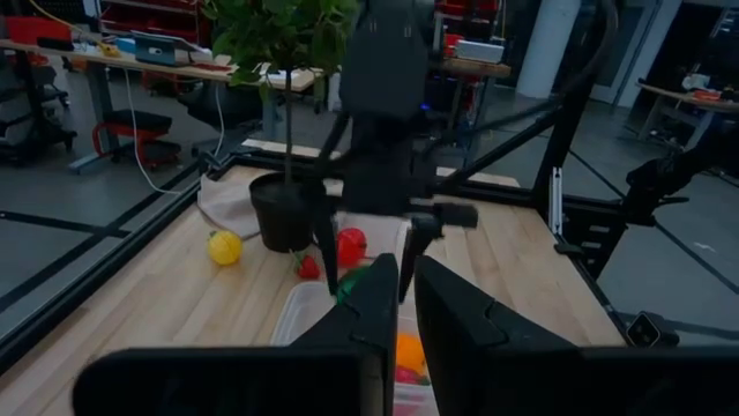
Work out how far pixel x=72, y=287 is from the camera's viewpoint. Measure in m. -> 0.456 metres from the camera.
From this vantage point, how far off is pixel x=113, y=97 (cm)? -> About 284.5 centimetres from the camera.
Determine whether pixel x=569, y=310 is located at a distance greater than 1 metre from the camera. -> No.
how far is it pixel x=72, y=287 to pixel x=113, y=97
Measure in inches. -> Around 119.8 inches, point to point.
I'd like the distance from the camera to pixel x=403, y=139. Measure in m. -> Close to 0.305 metres.
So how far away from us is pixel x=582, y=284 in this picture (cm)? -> 64.2 centimetres or so.
